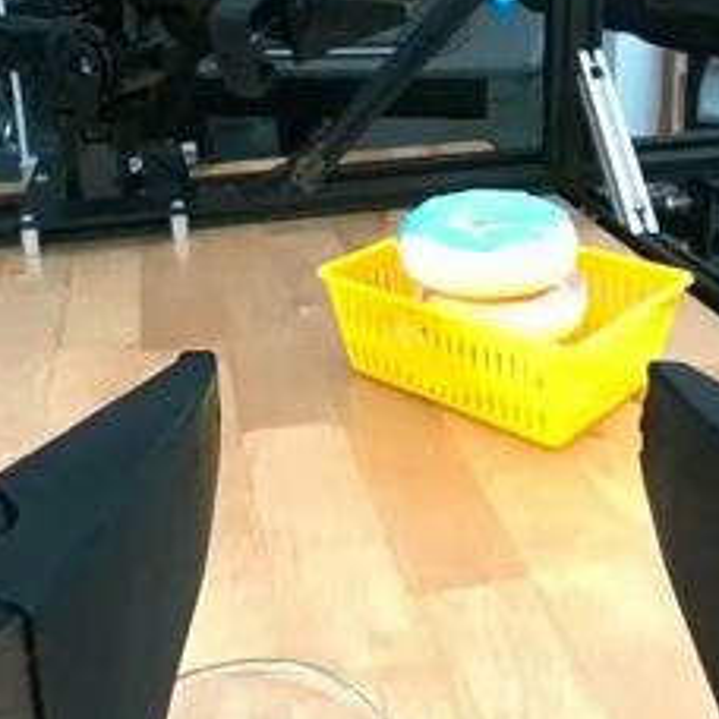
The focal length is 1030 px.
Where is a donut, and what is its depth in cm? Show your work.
Pixel: (487, 241)
Edge pixels: (398, 244), (578, 244)
Apparent size = 578 - 398 = 180 px
Real size ~ 8.2 cm
Depth = focal length * real size / apparent size = 1030 * 8.2 / 180 = 46.9 cm
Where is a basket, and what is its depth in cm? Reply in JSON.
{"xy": [534, 386], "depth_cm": 44.5}
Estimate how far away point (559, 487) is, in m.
0.429
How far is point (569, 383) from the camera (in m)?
0.441
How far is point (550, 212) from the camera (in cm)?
48.9
